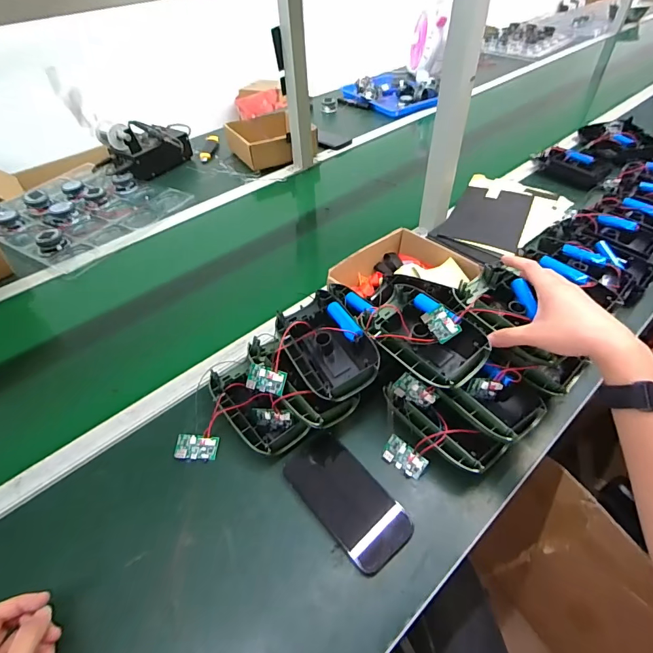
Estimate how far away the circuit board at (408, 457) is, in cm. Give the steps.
Opposite edges: (385, 444), (423, 472)
True span ≈ 6.1 cm
Span in pixels = √((423 − 385)² + (472 − 444)²) = 47 px
Focal length ≈ 400 px
Distance from the camera = focal length × true span ÷ span in pixels = 400 × 6.1 ÷ 47 = 51.9 cm
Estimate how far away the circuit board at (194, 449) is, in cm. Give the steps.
Opposite edges: (175, 446), (217, 450)
True span ≈ 5.7 cm
Span in pixels = √((217 − 175)² + (450 − 446)²) = 42 px
Distance from the camera = focal length × true span ÷ span in pixels = 400 × 5.7 ÷ 42 = 54.3 cm
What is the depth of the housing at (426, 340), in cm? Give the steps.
Opposite edges: (381, 287), (479, 370)
True span ≈ 16.5 cm
Span in pixels = √((479 − 381)² + (370 − 287)²) = 128 px
Distance from the camera = focal length × true span ÷ span in pixels = 400 × 16.5 ÷ 128 = 51.6 cm
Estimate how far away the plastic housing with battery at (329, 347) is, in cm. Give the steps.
Opposite edges: (303, 307), (359, 392)
True span ≈ 13.6 cm
Span in pixels = √((359 − 303)² + (392 − 307)²) = 102 px
Distance from the camera = focal length × true span ÷ span in pixels = 400 × 13.6 ÷ 102 = 53.3 cm
